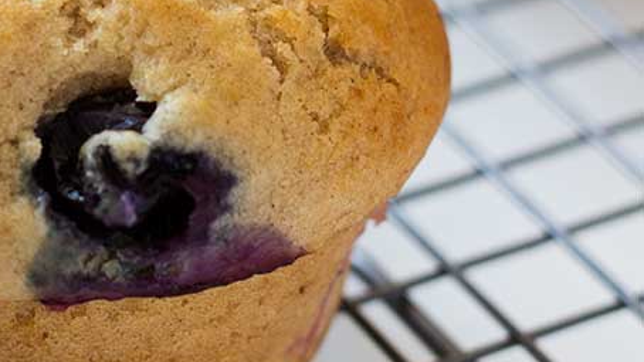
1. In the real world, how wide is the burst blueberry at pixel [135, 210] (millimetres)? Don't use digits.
Twenty-three millimetres.
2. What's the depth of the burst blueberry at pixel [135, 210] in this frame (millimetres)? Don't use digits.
Three hundred seven millimetres.
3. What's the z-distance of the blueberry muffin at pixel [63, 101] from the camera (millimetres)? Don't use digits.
Three hundred thirteen millimetres.
